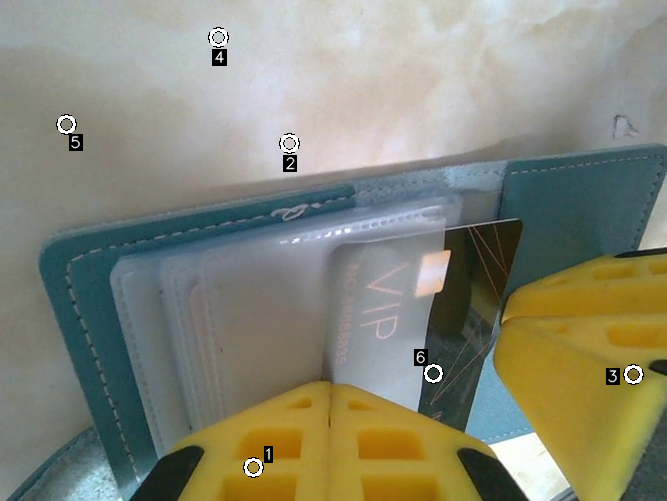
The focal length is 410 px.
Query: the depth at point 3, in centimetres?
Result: approximately 7.2 cm
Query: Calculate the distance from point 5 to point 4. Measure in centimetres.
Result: approximately 2.7 cm
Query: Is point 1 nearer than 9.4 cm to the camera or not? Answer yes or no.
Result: yes
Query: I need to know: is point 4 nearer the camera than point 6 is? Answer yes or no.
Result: yes
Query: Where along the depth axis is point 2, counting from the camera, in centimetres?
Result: approximately 7.8 cm
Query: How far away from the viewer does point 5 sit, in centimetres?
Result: approximately 6.0 cm
